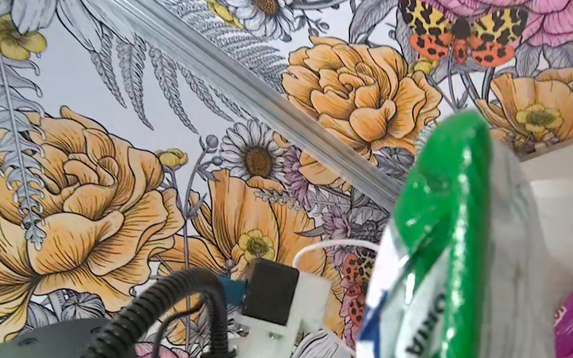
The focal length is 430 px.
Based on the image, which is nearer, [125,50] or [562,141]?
[562,141]

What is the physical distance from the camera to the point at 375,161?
882 mm

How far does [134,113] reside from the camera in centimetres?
75.6

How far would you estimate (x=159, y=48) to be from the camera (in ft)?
2.63

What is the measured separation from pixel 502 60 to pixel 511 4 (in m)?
0.08

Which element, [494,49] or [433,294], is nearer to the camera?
[433,294]

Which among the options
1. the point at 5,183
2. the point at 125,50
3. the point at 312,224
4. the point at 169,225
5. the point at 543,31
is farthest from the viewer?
the point at 312,224

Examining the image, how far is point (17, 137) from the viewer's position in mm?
684

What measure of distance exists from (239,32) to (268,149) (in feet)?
0.59

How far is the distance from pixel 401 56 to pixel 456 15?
10.5 cm

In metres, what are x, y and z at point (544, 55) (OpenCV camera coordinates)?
(0.322, -0.144, 0.530)

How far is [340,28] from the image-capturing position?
0.66m

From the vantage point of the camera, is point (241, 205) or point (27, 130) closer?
point (27, 130)

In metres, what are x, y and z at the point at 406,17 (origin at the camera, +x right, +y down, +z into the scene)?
(0.159, -0.189, 0.591)

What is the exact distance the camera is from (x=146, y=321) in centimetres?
16.1

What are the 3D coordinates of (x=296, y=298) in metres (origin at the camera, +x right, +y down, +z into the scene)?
(0.006, 0.063, 0.239)

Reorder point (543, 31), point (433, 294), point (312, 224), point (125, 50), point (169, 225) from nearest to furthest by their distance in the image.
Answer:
point (433, 294), point (543, 31), point (169, 225), point (125, 50), point (312, 224)

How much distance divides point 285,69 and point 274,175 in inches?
6.66

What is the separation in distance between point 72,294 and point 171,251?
0.462ft

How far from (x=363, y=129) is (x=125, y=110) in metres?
0.38

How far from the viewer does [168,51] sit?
0.81 metres

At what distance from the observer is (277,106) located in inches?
33.23

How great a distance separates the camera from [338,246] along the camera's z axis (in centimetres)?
85.0
